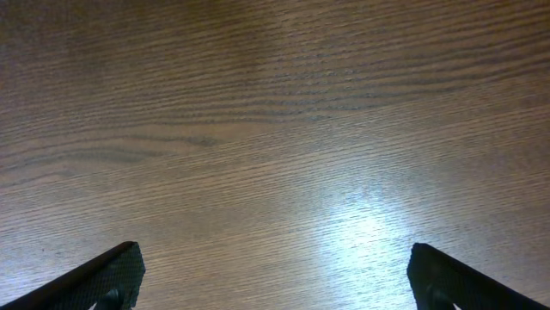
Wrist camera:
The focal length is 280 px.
Camera-to-surface at column 412, row 102 range? [mm] Answer in JSON.
Answer: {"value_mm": 183}
Find the distance between the surface at column 70, row 268 and the camera. [mm] Answer in JSON.
Answer: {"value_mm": 202}
Camera-to-surface at column 34, row 201 range? [mm] Answer in JSON.
Answer: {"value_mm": 187}
What distance separates the surface at column 333, row 168 from the camera? [mm] Answer in JSON.
Answer: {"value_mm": 192}
